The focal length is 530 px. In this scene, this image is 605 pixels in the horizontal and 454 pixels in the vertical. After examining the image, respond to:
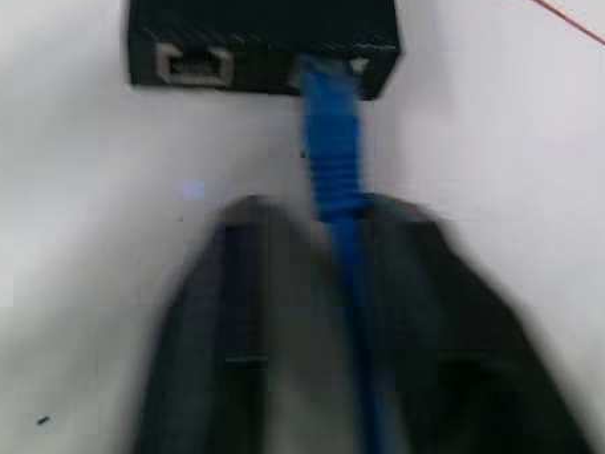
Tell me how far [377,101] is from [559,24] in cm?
6.3

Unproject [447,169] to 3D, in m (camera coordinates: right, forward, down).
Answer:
(0.031, 0.116, -0.013)

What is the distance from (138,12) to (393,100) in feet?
0.192

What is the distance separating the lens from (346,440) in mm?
78

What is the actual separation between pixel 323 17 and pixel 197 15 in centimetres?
2.4

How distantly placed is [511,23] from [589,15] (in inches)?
1.04

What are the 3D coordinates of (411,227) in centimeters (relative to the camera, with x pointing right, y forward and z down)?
(1.7, 8.3, 0.0)

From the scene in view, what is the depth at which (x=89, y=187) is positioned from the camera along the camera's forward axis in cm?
10.0

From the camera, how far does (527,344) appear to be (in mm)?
72

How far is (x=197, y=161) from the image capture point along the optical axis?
0.350 ft

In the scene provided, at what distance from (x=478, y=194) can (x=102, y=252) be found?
7.9 centimetres

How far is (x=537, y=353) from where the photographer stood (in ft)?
0.237

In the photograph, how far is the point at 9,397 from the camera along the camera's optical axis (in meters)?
0.088

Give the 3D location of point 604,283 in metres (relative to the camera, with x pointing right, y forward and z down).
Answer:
(0.064, 0.117, 0.012)

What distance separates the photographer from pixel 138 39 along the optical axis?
0.309 feet

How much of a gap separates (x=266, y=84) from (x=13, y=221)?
5.8cm

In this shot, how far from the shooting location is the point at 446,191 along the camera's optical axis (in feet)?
0.376

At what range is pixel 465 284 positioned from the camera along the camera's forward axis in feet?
0.248
